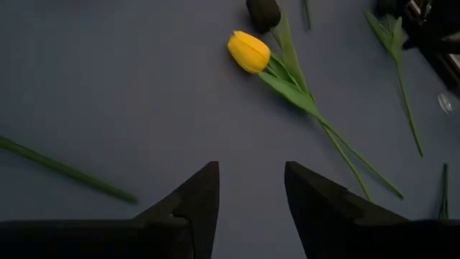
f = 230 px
gripper aperture needed for the central yellow tulip at (250,52)?
About 47 mm.
How far off is the central yellow tulip at (250,52) from whoever took this picture?
About 237 mm.
